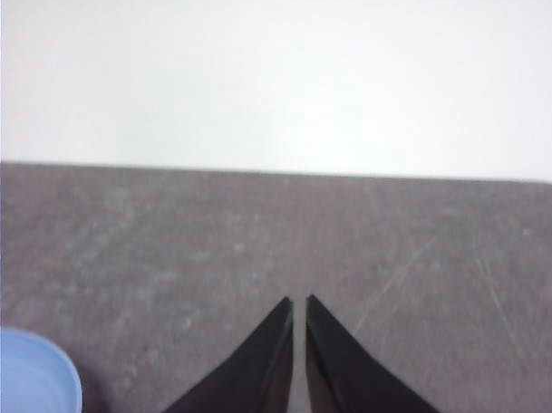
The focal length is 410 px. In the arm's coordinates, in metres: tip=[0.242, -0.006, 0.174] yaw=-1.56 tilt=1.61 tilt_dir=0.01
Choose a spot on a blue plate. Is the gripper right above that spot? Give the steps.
Blue plate: at (36, 378)
Where the gripper would land: below the image
Gap right in the image ≈ -0.180 m
Gap up in the image ≈ 0.120 m
Image right, in the arm's axes = (cos(yaw), sin(yaw)) = (cos(-1.56), sin(-1.56)) = (0.011, -1.000)
Image up, in the arm's axes = (-sin(yaw), cos(yaw)) = (1.000, 0.011)
Move = gap right × image right + gap up × image up = -0.180 × (0.011, -1.000) + 0.120 × (1.000, 0.011) = (0.118, 0.181) m
Goal = tip + move = (0.242, -0.006) + (0.118, 0.181) = (0.360, 0.175) m
Length of the move = √(0.118² + 0.181²) = 0.216 m
Lined up (within 0.02 m)? 0.216 ≥ 0.02, so no
